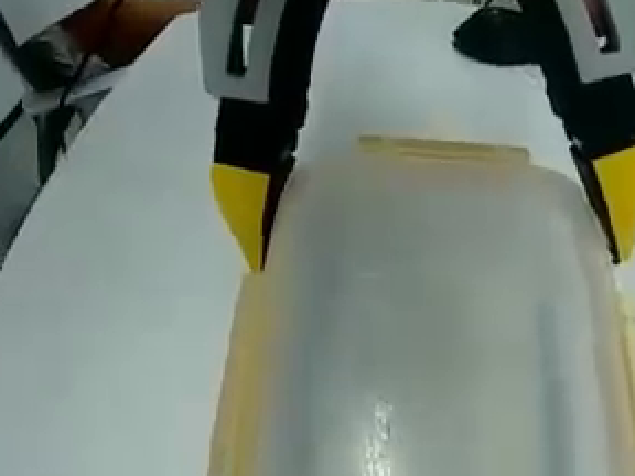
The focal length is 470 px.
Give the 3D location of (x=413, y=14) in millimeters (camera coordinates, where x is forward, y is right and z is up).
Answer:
(405, 77, 219)

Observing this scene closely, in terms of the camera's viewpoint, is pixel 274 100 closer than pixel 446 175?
Yes

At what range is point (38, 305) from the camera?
241 millimetres

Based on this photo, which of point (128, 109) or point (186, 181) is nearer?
point (186, 181)

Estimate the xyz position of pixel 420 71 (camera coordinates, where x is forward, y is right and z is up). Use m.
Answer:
(0.334, 0.071, 0.129)

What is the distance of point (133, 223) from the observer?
0.266 meters

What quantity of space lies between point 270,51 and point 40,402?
199 millimetres

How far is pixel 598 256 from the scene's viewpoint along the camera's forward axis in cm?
16.0

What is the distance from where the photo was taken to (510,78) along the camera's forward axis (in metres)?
0.325

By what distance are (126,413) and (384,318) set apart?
0.127m

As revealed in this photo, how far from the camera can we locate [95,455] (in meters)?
0.181

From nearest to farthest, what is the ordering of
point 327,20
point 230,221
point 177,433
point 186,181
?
1. point 230,221
2. point 177,433
3. point 186,181
4. point 327,20

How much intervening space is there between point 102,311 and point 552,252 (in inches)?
8.63

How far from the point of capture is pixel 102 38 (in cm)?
59.6

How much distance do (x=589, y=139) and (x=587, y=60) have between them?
24 millimetres

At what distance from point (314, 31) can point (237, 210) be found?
2.51 inches

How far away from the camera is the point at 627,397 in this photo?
12.3cm

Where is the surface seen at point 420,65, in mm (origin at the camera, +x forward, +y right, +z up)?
(340, 72, 137)

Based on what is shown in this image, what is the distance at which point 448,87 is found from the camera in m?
0.318

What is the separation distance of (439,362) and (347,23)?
0.348 meters

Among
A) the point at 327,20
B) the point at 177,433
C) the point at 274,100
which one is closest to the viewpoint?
the point at 274,100

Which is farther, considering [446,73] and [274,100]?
[446,73]

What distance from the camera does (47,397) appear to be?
20.3 cm
